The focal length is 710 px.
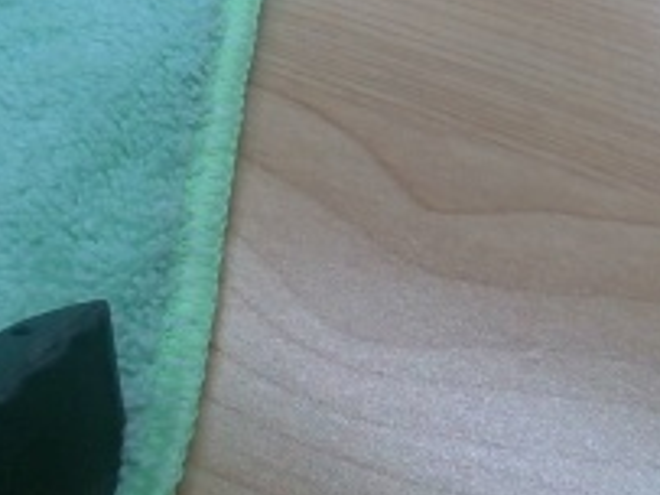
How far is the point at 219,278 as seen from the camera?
0.360ft

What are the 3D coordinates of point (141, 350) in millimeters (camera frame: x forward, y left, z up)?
(96, 25, -14)

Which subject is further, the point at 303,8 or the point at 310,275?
the point at 303,8

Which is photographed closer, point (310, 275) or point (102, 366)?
point (102, 366)

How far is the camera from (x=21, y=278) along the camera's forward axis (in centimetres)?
10.0

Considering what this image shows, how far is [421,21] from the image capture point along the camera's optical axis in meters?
0.134

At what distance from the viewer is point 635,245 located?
0.108 m

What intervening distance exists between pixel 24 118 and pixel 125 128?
0.016m

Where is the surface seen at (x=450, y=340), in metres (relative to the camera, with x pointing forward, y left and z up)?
(0.103, -0.018, -0.014)

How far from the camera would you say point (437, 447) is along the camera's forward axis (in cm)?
9.6

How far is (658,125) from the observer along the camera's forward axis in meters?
0.118

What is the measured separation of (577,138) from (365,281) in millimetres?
45

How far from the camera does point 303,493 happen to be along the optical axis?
3.75 inches

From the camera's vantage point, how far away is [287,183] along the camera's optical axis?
0.120m

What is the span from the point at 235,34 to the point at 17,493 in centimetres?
8.0

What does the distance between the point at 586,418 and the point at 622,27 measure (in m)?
0.075

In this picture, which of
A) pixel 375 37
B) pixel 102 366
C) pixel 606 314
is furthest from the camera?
pixel 375 37

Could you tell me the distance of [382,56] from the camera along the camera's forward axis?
0.429 feet

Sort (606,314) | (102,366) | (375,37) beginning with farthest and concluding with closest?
(375,37)
(606,314)
(102,366)

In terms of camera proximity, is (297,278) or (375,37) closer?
(297,278)

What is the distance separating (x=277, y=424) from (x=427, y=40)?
2.96 inches

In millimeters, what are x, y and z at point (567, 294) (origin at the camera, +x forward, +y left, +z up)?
(105, -36, -7)

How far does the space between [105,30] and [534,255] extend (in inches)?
3.11
